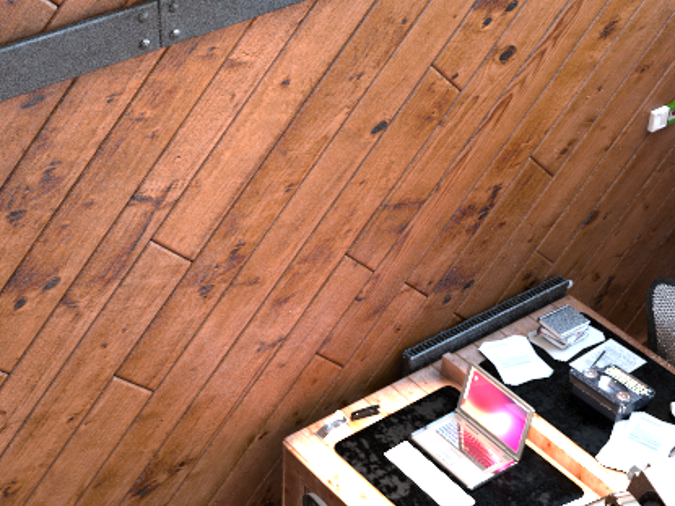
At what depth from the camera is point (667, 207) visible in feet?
24.3

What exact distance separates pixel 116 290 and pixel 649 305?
2.70m

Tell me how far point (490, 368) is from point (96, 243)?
2217mm

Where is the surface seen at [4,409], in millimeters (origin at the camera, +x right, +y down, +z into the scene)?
(-1209, 566, 5162)

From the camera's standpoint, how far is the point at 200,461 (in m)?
6.04

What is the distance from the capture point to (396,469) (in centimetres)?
601

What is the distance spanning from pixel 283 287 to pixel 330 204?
388 mm

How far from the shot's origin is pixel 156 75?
4.86 meters

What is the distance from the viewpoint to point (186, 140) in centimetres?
509

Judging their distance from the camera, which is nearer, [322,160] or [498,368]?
[322,160]

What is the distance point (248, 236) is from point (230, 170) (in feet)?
1.12

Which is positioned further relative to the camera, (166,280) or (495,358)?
(495,358)

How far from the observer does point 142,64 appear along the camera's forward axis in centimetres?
480

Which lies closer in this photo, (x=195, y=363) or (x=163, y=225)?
(x=163, y=225)

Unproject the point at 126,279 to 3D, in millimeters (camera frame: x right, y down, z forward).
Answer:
(-773, 95, 5239)

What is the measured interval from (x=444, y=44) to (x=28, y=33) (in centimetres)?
189

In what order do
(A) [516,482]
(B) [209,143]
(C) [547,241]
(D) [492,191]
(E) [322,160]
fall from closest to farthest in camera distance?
(B) [209,143] < (E) [322,160] < (A) [516,482] < (D) [492,191] < (C) [547,241]

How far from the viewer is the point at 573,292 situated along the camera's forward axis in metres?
7.25

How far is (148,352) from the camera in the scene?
5.51 meters

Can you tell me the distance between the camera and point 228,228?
5449mm

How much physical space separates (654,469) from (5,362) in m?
4.34

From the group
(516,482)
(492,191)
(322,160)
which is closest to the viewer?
(322,160)

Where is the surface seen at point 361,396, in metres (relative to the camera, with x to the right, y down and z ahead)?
(0.11, 0.65, 6.54)
